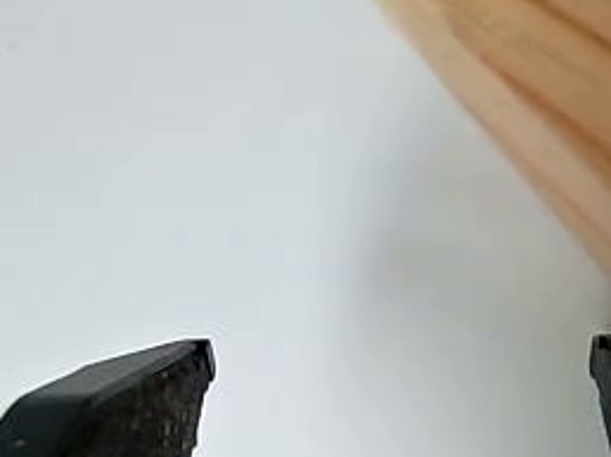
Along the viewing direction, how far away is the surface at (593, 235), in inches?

3.8 in.

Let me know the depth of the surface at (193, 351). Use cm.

It's 9.4 cm away.

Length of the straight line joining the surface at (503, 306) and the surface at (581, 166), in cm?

My estimate is 3.3 cm.

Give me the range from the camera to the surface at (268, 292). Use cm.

The depth is 13.7 cm.

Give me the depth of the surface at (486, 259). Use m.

0.117 m from the camera.

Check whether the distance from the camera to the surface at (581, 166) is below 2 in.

no

